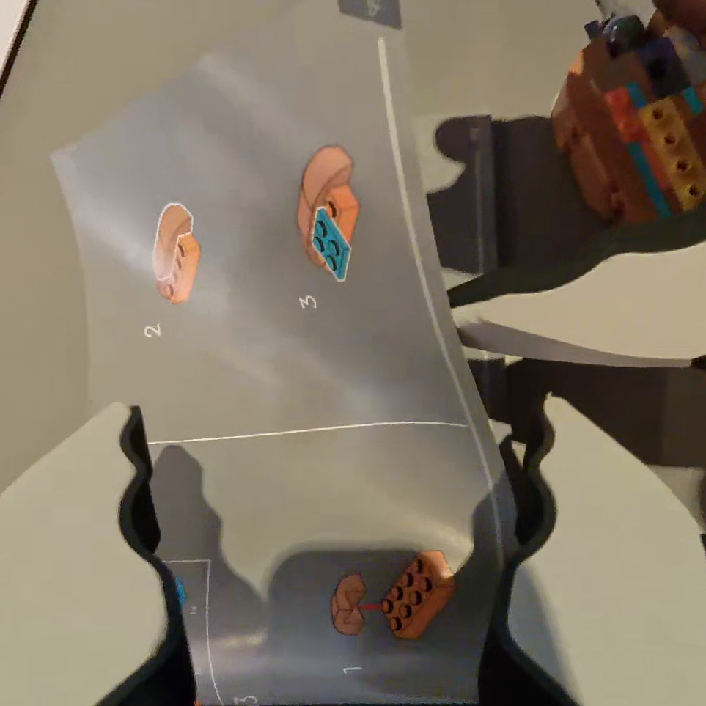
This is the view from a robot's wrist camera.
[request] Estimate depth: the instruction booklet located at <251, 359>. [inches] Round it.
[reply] Its depth is about 7in.
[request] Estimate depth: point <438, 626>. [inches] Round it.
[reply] Its depth is about 6in.
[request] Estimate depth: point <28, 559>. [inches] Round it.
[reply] Its depth is about 3in.
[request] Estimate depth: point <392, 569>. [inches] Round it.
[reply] Its depth is about 6in.
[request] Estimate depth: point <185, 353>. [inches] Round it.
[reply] Its depth is about 7in.
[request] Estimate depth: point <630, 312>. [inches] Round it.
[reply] Its depth is about 4in.
